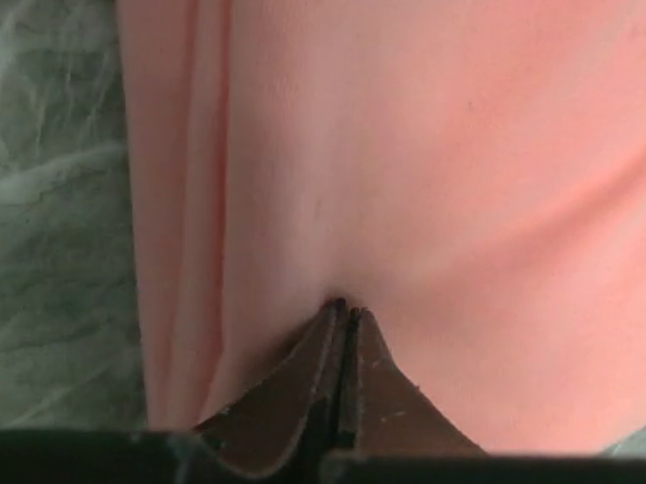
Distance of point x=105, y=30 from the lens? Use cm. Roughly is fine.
approx. 11 cm

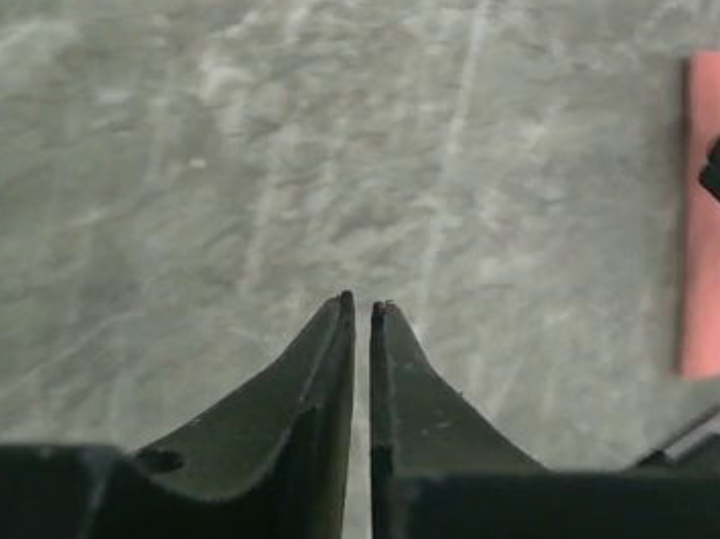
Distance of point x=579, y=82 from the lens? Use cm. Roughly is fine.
approx. 48 cm

